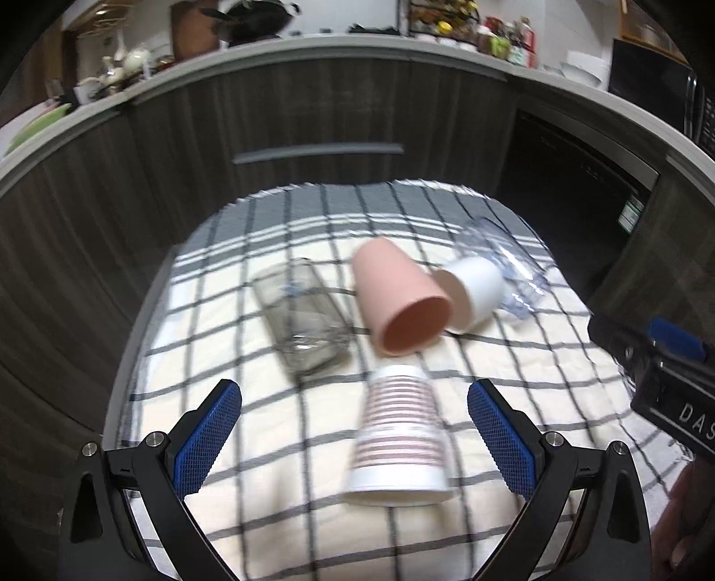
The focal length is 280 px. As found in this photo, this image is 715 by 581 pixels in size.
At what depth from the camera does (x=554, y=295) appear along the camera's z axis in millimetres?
306

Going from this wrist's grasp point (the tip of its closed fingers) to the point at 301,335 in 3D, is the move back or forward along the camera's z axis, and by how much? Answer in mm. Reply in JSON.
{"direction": "forward", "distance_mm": 76}

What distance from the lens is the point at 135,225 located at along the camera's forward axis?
0.730m

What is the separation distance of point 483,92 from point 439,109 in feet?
0.609

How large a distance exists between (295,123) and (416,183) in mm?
520

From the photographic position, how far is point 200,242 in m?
0.373

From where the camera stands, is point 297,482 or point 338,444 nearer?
point 297,482

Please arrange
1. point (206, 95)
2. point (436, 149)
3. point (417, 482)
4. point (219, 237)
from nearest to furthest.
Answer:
point (417, 482) → point (219, 237) → point (206, 95) → point (436, 149)

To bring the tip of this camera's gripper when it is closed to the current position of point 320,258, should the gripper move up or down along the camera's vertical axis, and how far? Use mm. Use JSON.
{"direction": "up", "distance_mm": 92}

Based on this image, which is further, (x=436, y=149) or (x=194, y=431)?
(x=436, y=149)

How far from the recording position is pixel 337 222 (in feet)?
1.305

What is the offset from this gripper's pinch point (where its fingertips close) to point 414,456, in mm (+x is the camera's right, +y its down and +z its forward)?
(35, 52, 4)

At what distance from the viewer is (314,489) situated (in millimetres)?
171

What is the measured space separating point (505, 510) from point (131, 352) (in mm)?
1049

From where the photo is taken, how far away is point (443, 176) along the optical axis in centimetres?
92.1

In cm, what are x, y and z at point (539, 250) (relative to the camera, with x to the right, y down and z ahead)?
(30.5, -8.7, 37.0)

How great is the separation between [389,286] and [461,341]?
10.5 centimetres

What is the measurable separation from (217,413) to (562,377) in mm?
312

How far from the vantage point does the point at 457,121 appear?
2.449ft

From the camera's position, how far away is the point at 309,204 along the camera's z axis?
43.5cm

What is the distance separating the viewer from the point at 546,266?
1.127 ft

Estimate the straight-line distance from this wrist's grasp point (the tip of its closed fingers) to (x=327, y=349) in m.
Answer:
0.095

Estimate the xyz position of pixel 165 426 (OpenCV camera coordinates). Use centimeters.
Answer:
(-17.6, 11.5, 19.3)

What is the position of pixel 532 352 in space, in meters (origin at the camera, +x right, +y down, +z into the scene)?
(0.195, 0.054, 0.250)

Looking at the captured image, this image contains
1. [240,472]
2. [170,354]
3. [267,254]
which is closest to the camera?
[240,472]

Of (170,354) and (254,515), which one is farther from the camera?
(170,354)

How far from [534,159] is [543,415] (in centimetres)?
84.3
